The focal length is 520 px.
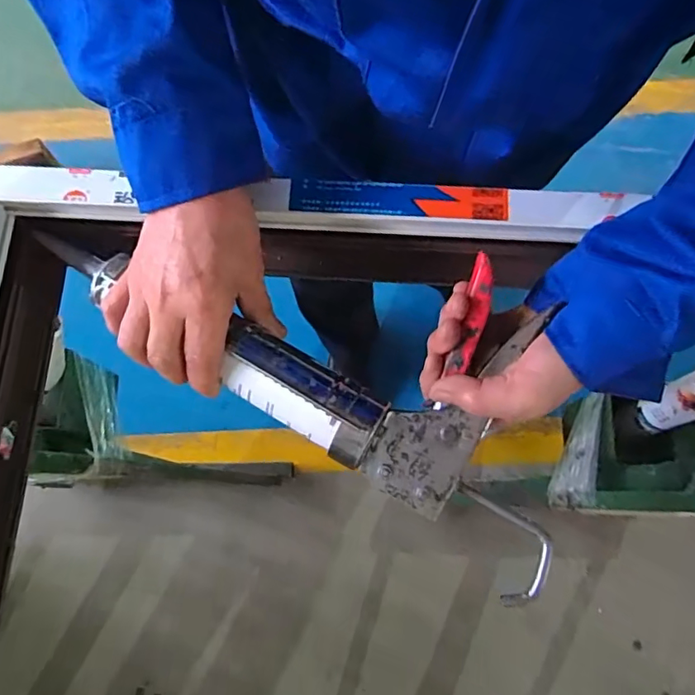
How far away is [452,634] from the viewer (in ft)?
3.573

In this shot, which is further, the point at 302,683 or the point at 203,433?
the point at 203,433

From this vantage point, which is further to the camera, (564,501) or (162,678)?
(162,678)

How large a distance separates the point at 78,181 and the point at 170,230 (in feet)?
0.359

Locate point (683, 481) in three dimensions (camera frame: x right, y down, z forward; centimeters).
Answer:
(31.6, 12.7, 49.0)

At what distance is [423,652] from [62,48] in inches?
46.24

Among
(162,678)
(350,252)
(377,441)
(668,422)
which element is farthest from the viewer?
(162,678)

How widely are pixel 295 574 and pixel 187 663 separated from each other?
0.280 m

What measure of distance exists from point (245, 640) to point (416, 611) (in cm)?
37.4

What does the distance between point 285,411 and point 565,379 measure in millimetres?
183

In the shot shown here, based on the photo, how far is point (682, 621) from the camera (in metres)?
1.159

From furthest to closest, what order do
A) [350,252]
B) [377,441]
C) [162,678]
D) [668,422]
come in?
[162,678] → [668,422] → [350,252] → [377,441]

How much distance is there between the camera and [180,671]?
1.041 meters

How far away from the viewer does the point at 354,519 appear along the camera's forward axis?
1.151m

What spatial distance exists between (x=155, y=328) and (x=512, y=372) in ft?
0.752

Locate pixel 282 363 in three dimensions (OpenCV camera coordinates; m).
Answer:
(-0.045, 0.011, 0.355)

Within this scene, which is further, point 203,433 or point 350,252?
point 203,433

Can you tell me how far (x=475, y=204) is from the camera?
1.240 ft

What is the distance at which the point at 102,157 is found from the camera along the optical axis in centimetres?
129.5

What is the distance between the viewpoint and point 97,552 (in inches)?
45.01

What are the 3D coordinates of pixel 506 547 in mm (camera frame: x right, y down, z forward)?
(334, 420, 1073)

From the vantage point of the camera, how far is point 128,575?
3.694 ft

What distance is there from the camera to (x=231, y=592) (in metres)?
1.103
